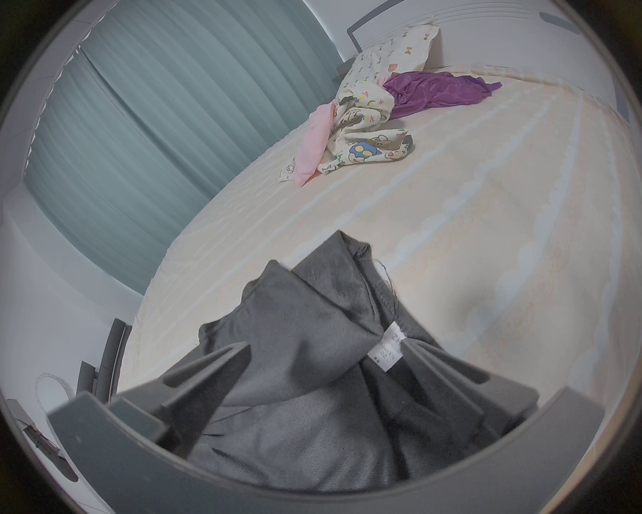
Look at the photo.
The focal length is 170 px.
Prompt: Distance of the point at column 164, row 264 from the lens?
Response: 0.828 metres

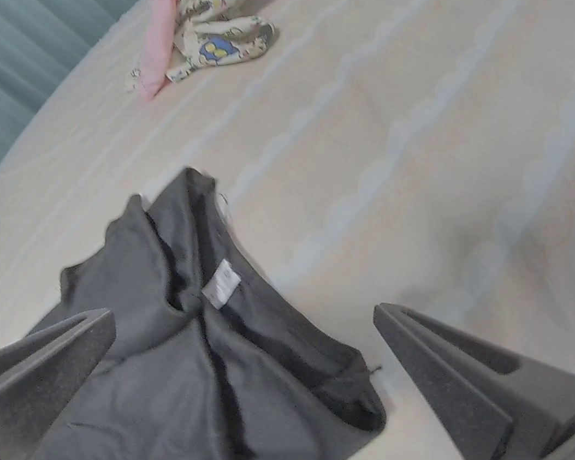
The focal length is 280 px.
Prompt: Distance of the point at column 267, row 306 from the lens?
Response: 0.164 metres

